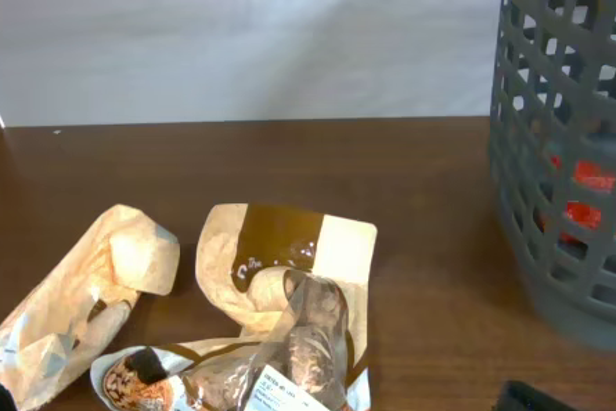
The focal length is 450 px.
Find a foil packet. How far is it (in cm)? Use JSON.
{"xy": [44, 348], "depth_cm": 24.5}
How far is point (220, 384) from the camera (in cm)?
21.9
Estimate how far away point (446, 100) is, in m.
0.567
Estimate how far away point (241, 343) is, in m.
0.244
